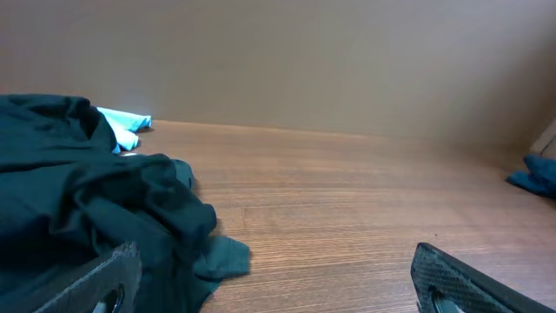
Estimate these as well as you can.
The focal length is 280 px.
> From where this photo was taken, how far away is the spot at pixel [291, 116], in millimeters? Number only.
649
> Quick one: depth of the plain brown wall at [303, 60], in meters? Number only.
0.583
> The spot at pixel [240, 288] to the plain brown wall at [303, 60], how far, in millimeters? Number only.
457
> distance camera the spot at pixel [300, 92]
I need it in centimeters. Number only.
62.2
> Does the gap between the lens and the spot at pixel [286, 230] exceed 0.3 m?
Yes.
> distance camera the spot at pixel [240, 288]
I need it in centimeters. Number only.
28.0
